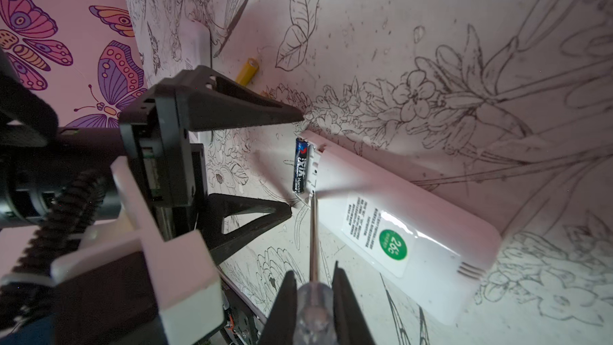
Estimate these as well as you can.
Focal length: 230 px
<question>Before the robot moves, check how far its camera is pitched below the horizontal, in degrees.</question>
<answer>38 deg.</answer>
